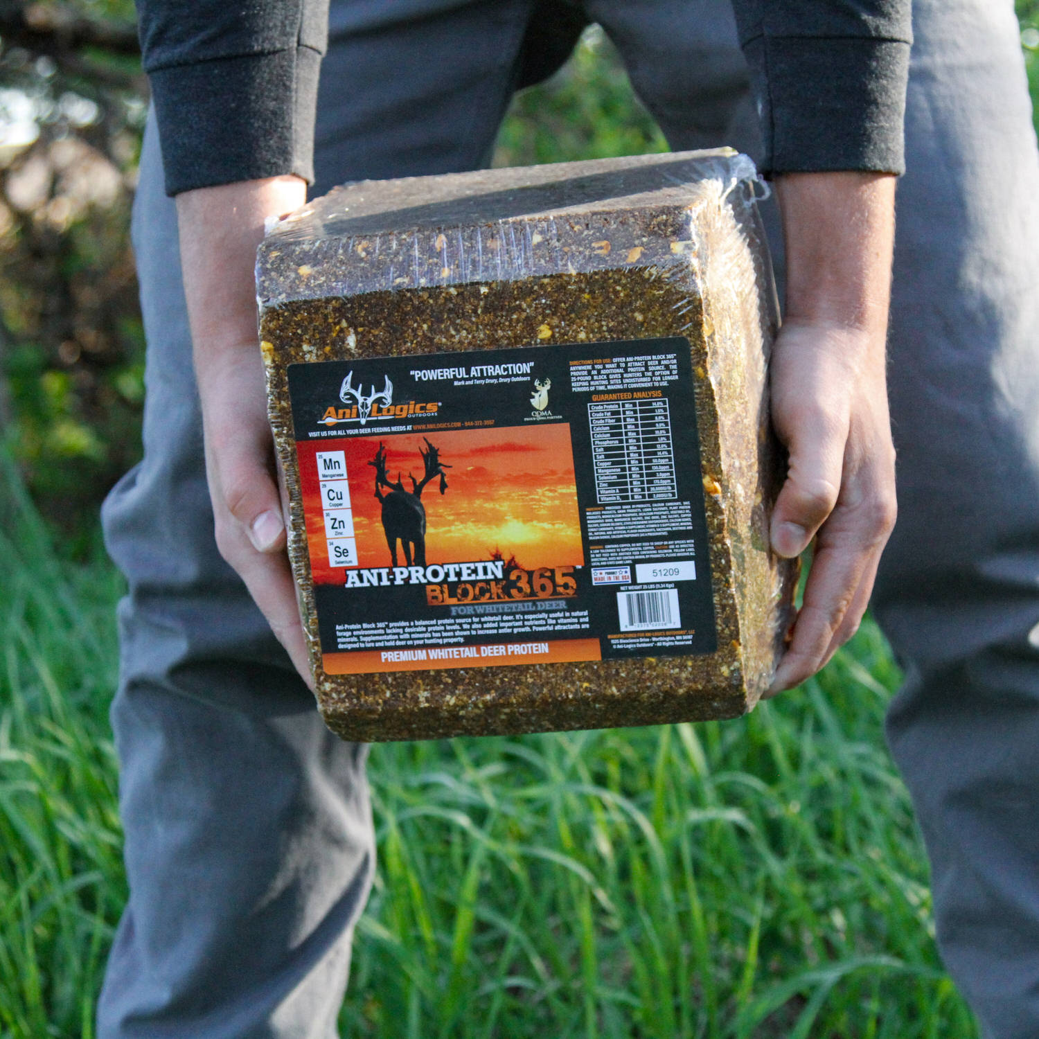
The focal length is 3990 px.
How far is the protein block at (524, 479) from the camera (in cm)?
185.3
